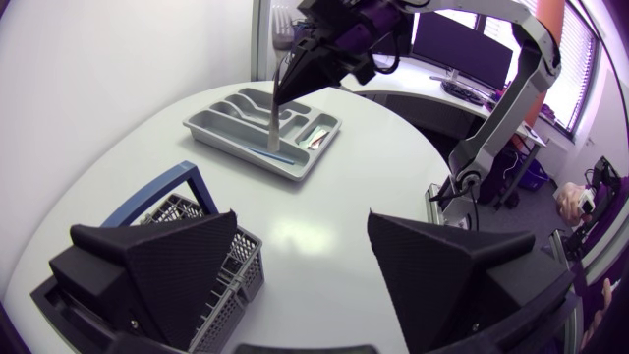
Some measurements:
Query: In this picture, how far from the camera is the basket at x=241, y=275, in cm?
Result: The basket at x=241, y=275 sits 19.4 cm from the camera.
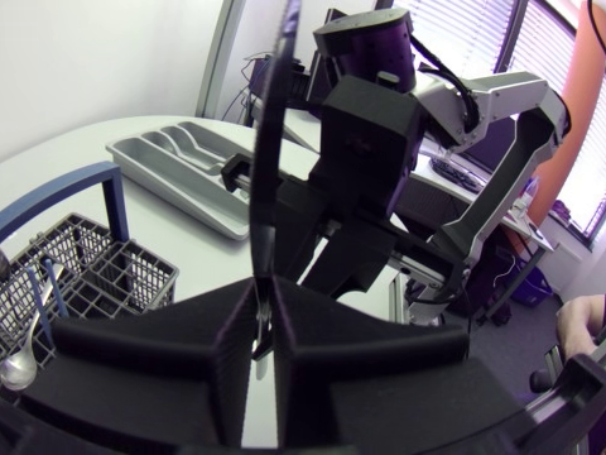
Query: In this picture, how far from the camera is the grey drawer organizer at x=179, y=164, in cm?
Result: The grey drawer organizer at x=179, y=164 sits 52.5 cm from the camera.
